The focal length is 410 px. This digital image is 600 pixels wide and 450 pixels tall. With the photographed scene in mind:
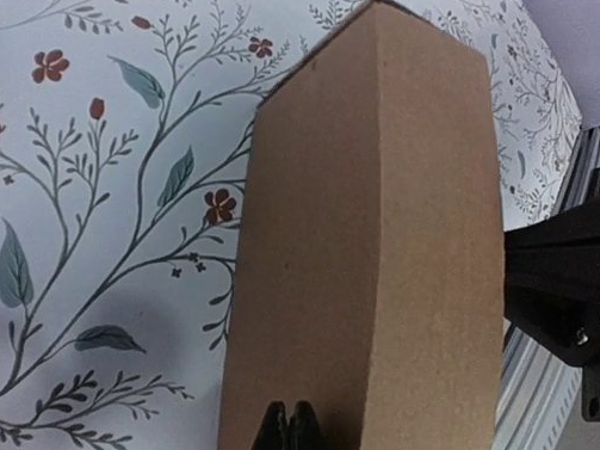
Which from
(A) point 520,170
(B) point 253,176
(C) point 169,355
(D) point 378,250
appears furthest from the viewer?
(A) point 520,170

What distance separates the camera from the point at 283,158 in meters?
0.151

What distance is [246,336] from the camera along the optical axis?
14.7 centimetres

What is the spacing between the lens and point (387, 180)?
0.099 m

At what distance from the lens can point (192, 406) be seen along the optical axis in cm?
14.9

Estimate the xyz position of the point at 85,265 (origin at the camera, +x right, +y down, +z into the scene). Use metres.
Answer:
(-0.080, 0.016, 0.137)

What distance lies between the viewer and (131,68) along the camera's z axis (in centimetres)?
15.8

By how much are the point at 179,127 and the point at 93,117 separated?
37 millimetres

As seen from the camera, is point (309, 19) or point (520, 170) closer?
point (309, 19)

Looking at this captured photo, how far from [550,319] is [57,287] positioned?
189mm

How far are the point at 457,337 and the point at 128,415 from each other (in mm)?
121

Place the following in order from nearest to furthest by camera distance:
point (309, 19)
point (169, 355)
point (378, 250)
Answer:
point (378, 250) → point (169, 355) → point (309, 19)

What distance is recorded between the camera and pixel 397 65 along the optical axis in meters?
0.109

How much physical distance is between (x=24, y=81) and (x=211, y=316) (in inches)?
4.93

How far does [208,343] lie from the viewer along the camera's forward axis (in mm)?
158

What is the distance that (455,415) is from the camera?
96 millimetres

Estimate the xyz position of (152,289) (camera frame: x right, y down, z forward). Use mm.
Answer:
(-57, 25, 150)

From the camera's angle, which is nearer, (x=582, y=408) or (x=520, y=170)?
(x=582, y=408)

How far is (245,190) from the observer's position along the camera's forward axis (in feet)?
0.581

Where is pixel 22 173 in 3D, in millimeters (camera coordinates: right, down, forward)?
(-105, -19, 129)

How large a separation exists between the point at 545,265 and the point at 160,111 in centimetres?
15.9

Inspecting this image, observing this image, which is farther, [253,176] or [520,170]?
[520,170]

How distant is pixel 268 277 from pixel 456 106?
85mm
